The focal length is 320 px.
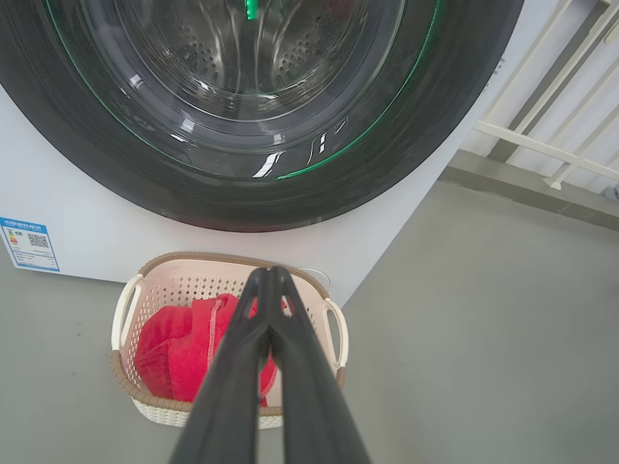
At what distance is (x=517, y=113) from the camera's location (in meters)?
1.382

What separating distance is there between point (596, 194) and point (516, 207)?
0.502 m

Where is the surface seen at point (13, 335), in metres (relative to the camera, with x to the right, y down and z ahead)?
(-0.430, 0.153, 0.406)

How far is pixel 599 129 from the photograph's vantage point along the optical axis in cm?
132.2

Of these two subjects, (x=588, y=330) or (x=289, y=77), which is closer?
(x=289, y=77)

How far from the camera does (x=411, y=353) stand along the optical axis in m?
0.650

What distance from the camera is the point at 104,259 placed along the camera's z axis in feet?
1.533

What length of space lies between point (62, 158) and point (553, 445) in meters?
0.909

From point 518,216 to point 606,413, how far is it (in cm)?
74.9

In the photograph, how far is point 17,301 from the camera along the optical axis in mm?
439

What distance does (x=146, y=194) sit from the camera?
1.153ft

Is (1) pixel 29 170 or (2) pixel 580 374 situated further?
(2) pixel 580 374

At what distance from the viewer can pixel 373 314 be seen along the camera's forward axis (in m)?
0.689

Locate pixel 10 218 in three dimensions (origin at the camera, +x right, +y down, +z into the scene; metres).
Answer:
(-0.423, -0.018, 0.392)

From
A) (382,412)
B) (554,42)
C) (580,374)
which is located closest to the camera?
(382,412)

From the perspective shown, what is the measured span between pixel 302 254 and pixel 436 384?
14.27 inches

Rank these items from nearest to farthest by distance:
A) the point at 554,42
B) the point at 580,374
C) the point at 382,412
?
the point at 382,412 → the point at 580,374 → the point at 554,42

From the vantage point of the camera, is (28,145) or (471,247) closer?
(28,145)

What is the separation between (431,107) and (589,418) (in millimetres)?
748

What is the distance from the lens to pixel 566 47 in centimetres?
118.9

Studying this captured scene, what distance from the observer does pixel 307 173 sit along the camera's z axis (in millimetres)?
373

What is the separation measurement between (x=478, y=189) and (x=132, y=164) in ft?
4.490

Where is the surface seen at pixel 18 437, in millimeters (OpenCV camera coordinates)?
(-349, 251, 333)
